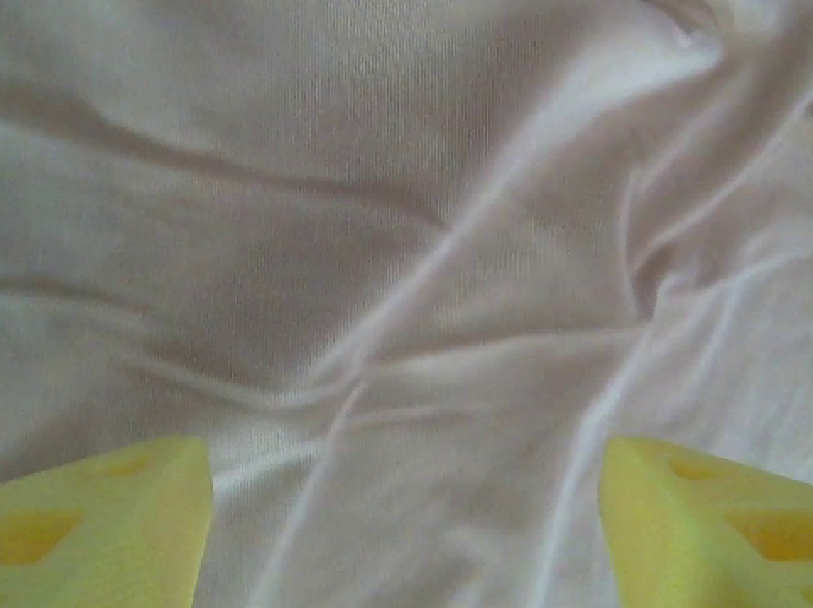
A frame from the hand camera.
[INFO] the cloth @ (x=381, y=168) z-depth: 13.1 cm
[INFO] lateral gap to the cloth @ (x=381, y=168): 0.5 cm to the left
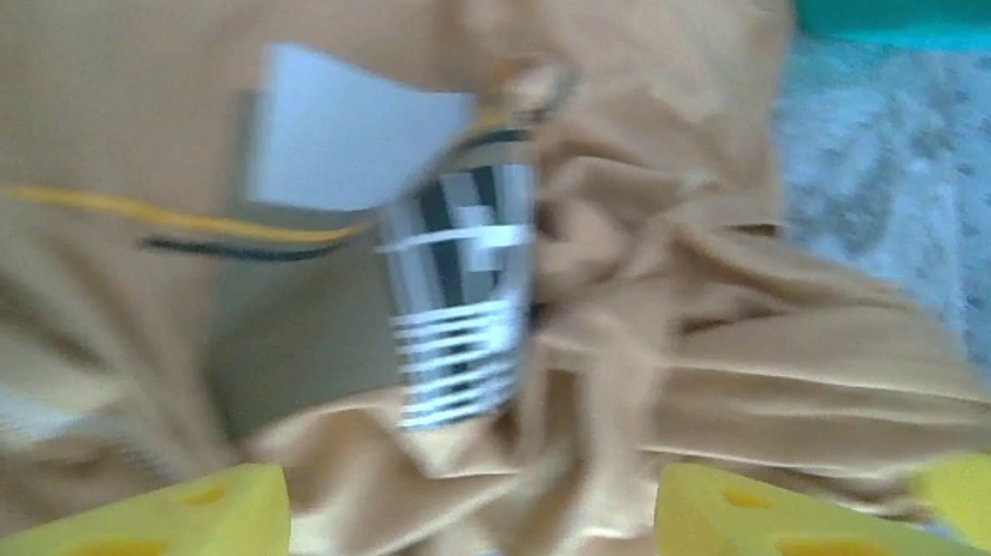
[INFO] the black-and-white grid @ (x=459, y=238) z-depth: 14.8 cm
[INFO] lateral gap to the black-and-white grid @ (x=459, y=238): 0.3 cm to the left
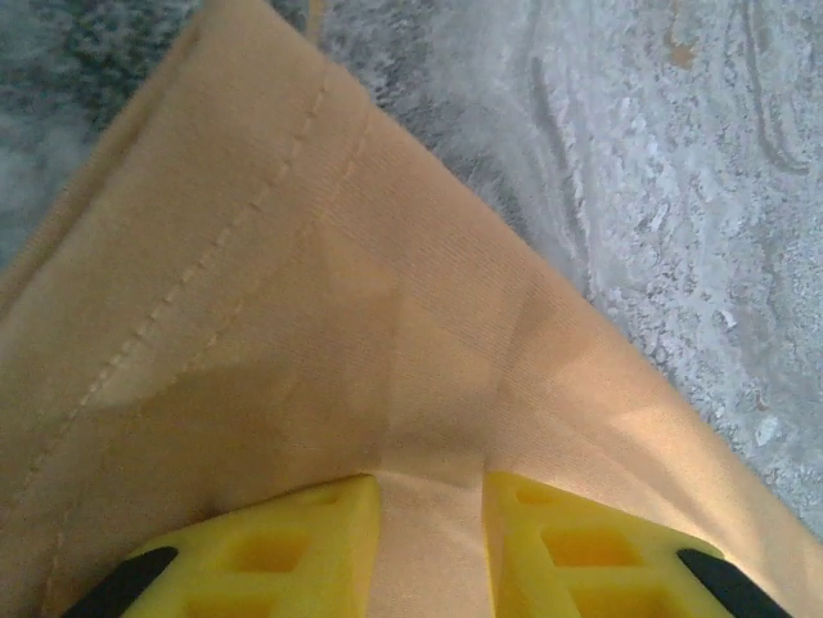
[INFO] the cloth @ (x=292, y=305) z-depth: 6.9 cm
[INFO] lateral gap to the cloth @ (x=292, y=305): 1.8 cm to the left
